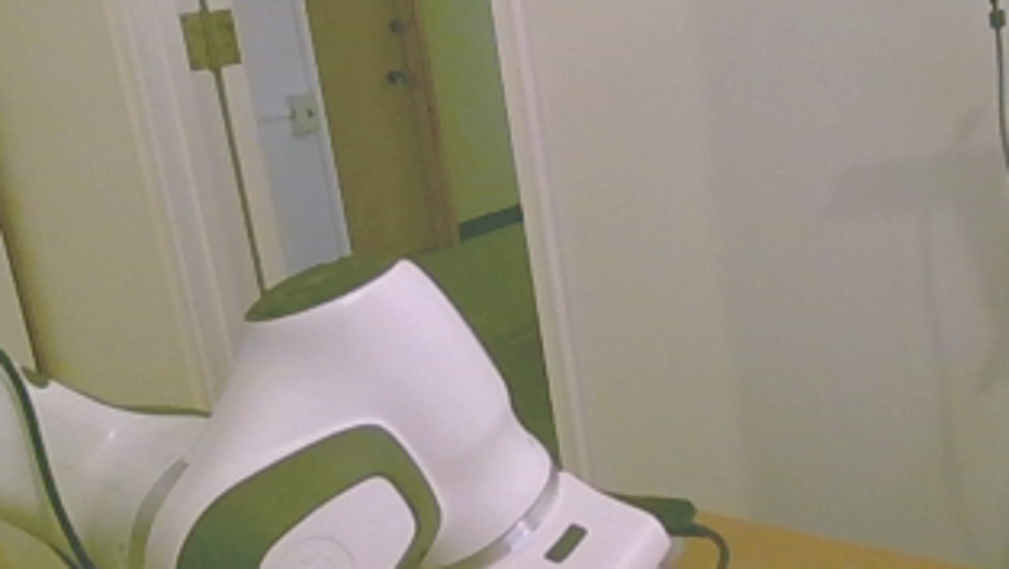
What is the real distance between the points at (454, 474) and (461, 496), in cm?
1.2
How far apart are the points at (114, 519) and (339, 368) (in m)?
0.12
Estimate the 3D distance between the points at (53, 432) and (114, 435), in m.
0.03
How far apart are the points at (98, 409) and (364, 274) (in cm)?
14.7
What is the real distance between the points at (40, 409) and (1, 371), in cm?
2.3
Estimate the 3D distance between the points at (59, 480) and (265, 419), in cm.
11.7
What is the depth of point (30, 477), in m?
0.53
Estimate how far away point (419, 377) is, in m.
0.52
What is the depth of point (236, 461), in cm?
48.5
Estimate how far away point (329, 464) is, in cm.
48.6
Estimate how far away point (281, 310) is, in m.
0.51
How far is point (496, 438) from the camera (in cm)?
54.6
